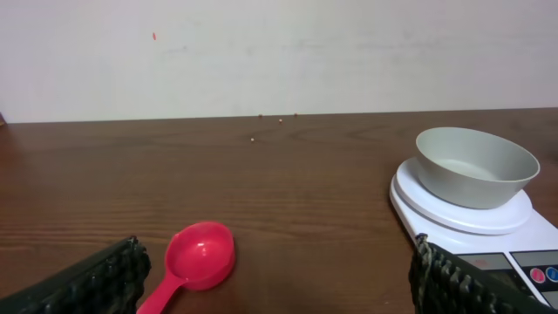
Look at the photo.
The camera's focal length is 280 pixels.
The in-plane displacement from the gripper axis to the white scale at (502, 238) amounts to 22.2 centimeters right and 12.4 centimeters down.
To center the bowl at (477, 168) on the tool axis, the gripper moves 24.4 centimeters right and 9.4 centimeters down.
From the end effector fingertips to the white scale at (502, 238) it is 29.3 centimeters.
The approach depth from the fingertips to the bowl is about 23.6 centimeters.
